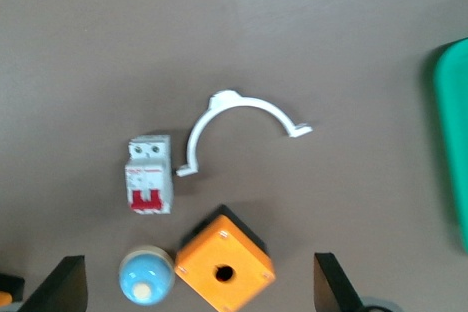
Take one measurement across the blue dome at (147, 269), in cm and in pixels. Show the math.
True size ≈ 6.6 cm
Opposite edges: (147, 245), (147, 305)
Size in the image = 305 - 245 = 60 px
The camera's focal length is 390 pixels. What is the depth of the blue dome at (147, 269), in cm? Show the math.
Distance = focal length * true size / size in the image = 390 * 6.6 / 60 = 42.9 cm
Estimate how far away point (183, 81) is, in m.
0.420
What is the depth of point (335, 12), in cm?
40.8
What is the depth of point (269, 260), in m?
0.426
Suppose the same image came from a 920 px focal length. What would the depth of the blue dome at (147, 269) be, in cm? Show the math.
Distance = focal length * true size / size in the image = 920 * 6.6 / 60 = 101.2 cm
